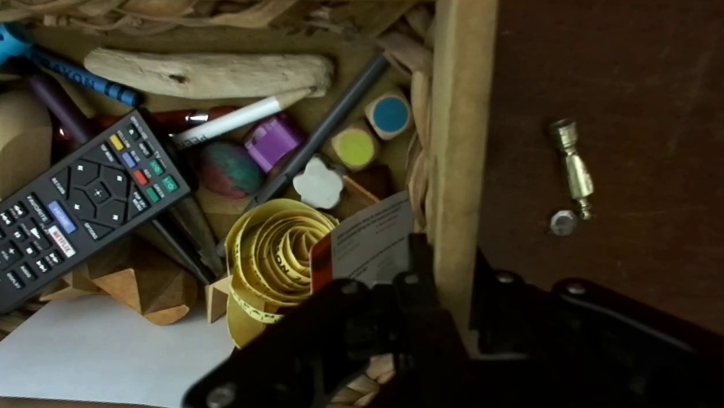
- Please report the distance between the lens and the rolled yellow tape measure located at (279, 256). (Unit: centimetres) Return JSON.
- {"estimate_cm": 21.2}
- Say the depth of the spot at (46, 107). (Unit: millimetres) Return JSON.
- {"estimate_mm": 216}
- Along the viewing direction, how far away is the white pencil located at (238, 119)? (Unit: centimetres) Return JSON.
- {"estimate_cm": 20.6}
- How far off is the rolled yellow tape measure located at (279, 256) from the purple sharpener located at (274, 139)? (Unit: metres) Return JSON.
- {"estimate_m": 0.058}
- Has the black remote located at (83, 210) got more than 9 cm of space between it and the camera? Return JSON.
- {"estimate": true}
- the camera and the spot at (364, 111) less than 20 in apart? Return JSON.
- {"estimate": true}
